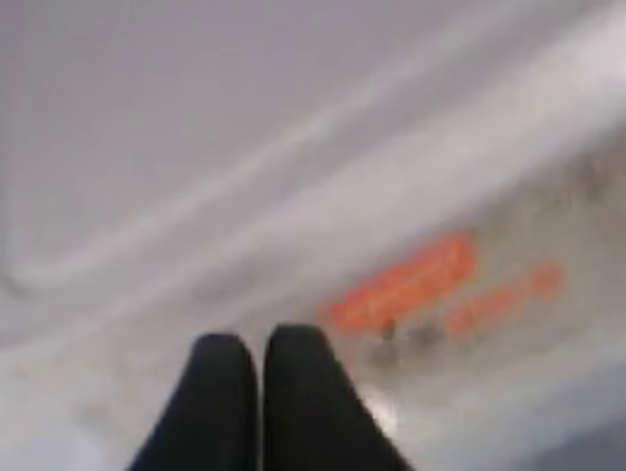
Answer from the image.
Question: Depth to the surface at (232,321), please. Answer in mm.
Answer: about 148 mm

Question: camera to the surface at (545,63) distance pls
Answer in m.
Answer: about 0.124 m

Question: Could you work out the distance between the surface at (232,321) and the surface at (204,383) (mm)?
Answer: about 44 mm

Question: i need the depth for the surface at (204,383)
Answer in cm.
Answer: about 10.4 cm

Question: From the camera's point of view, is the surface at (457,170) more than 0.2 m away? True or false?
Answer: false

